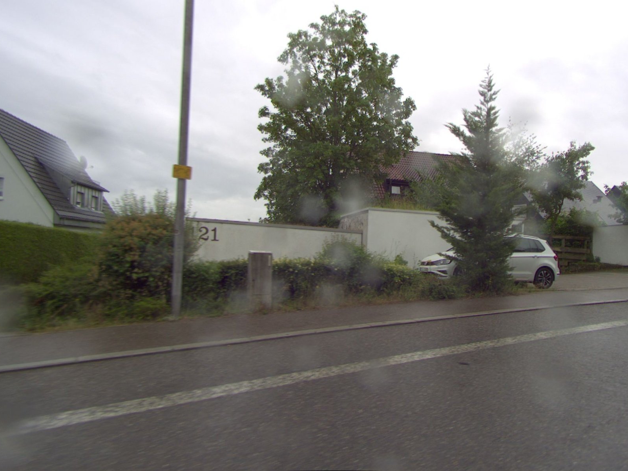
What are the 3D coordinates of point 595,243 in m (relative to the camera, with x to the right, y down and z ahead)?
(16.15, 0.44, 21.29)

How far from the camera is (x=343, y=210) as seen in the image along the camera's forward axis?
16.5 m

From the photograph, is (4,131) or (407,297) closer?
(407,297)

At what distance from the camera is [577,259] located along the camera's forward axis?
71.1ft

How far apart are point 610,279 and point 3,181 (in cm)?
2928

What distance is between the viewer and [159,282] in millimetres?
6703

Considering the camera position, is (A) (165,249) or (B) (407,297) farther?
(B) (407,297)

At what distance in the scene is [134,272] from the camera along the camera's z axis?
6.51 meters

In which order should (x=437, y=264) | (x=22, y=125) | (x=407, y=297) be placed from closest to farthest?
(x=407, y=297)
(x=437, y=264)
(x=22, y=125)

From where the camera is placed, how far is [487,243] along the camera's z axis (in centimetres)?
920

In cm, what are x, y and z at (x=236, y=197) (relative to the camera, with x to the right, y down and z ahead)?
(-247, -117, 1258)

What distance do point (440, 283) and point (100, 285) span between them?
6.76 m

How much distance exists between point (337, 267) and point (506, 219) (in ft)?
15.0

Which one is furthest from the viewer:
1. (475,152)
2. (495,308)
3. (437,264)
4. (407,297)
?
(437,264)

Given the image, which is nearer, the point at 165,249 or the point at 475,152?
the point at 165,249

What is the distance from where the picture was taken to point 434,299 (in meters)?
8.48

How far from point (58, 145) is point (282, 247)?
24.4 meters

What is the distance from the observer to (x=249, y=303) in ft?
22.7

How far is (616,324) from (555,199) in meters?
17.5

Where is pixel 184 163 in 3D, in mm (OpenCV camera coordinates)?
(-2100, -1129, 6426)

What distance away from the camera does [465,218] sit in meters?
9.48

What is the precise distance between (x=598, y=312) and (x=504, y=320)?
101 inches

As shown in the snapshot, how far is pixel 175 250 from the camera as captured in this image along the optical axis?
6321 millimetres
